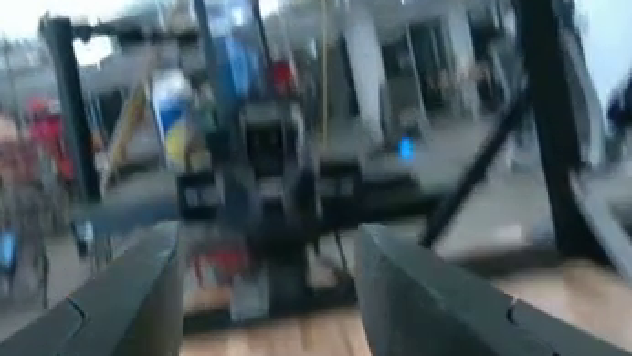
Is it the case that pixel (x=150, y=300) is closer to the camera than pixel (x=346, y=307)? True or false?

True

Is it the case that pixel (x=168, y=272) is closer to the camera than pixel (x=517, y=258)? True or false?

True

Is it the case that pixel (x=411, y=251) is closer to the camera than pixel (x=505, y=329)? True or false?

False

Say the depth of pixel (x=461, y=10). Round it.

333 cm

